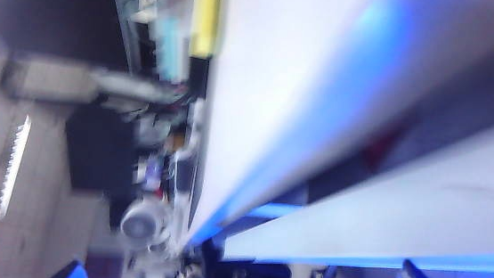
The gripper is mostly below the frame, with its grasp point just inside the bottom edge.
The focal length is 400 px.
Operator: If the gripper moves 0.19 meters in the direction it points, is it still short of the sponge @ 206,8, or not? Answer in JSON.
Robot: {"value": true}
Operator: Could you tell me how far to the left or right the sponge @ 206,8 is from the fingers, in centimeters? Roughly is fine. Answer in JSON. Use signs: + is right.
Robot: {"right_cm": -9}
